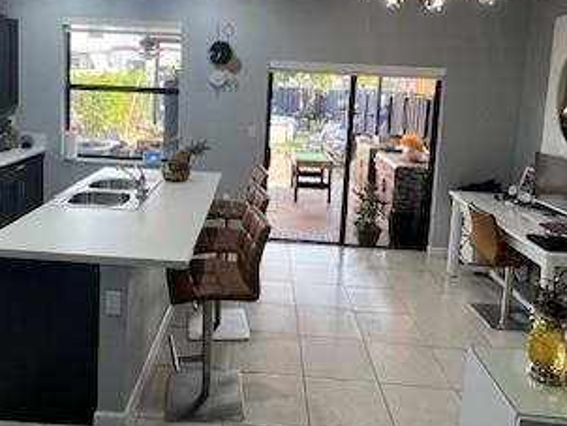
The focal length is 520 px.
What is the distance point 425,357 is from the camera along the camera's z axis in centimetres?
375

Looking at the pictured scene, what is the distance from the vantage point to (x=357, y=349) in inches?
148

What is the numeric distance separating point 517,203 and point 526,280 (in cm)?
66

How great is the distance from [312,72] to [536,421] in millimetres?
4089

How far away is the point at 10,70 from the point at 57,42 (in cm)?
55

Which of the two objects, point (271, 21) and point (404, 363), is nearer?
point (404, 363)

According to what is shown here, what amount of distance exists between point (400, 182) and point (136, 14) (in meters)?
3.29

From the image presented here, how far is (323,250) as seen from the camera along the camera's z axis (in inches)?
223

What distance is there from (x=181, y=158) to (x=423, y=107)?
278 centimetres

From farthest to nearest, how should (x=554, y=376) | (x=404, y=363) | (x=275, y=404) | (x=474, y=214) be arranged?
(x=474, y=214) → (x=404, y=363) → (x=275, y=404) → (x=554, y=376)

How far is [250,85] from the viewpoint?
5.22m

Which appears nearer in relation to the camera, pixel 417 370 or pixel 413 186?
pixel 417 370

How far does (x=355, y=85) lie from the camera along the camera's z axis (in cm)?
529

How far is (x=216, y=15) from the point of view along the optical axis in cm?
500

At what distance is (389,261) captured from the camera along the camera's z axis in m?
5.52

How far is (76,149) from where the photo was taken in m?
5.42

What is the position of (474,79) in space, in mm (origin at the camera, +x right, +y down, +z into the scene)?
(1896, -1380, 5269)

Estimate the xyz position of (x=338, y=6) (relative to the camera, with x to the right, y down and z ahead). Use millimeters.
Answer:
(554, -2105, 5042)

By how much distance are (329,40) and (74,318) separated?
370 cm

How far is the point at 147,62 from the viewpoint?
522 centimetres

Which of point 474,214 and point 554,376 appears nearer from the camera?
point 554,376

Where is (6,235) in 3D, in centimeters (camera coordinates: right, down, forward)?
(-140, 10, 257)

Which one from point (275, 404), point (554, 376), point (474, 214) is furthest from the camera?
point (474, 214)
